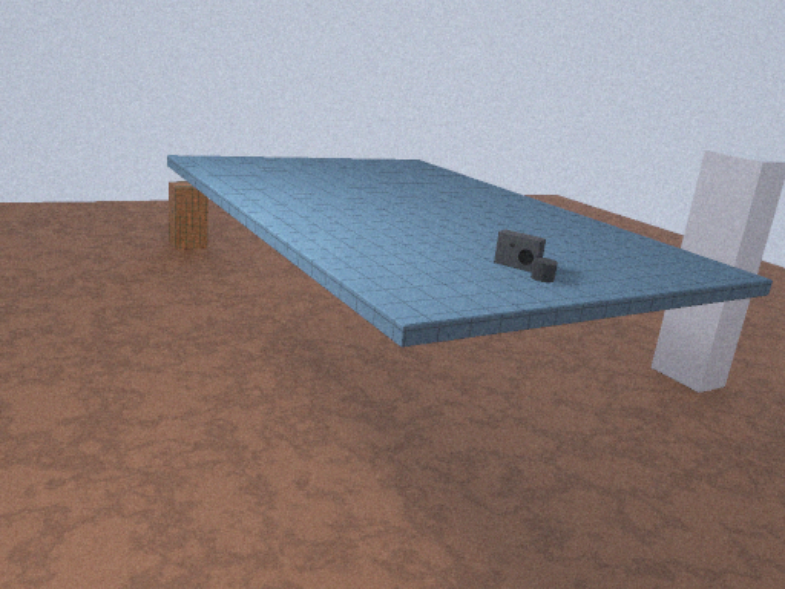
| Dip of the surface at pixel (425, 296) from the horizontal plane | 0 deg |
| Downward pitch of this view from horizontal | 19 deg |
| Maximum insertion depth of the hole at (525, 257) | 23 mm |
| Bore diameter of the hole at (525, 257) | 26 mm |
